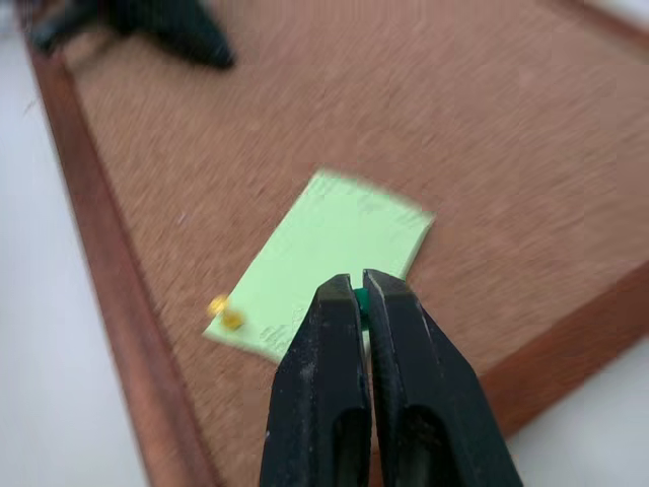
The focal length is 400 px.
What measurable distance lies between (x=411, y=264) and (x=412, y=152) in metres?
0.06

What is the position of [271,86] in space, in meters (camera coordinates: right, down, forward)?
(-0.025, -0.081, 0.204)

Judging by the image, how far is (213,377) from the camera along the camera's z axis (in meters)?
0.13

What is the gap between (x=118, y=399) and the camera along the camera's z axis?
136mm

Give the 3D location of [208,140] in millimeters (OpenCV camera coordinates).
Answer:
(-52, -49, 188)

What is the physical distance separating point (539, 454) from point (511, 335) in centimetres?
3.7

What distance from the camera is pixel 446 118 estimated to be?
0.604ft

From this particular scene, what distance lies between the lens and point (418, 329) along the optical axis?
73mm

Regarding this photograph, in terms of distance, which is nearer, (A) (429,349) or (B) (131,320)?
(A) (429,349)

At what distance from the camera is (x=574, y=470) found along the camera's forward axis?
0.12 meters

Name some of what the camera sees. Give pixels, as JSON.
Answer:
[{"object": "green pushpin", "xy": [360, 297]}]

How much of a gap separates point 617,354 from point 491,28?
17.8 centimetres

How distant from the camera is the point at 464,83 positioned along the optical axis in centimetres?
19.5

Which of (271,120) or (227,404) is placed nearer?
(227,404)

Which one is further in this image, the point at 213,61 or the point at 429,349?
the point at 213,61

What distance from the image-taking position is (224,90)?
205 millimetres

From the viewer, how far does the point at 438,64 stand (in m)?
0.20

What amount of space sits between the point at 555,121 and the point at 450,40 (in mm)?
74
